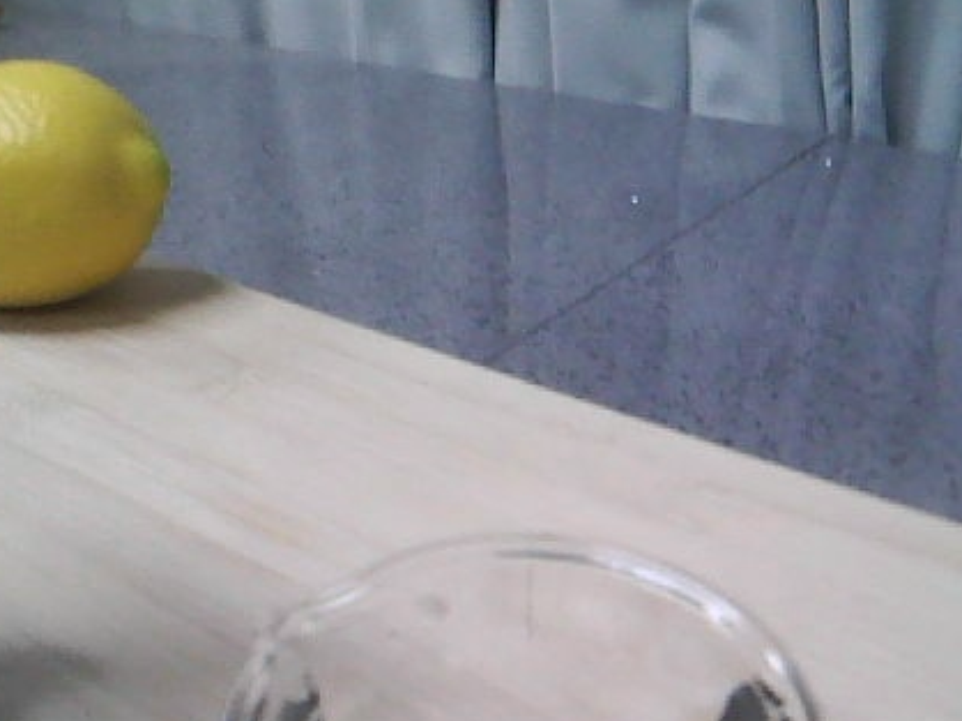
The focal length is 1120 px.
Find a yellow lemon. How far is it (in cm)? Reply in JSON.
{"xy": [21, 173], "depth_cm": 29.6}
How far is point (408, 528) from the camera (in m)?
0.239
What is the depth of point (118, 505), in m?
0.247
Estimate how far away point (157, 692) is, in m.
0.196
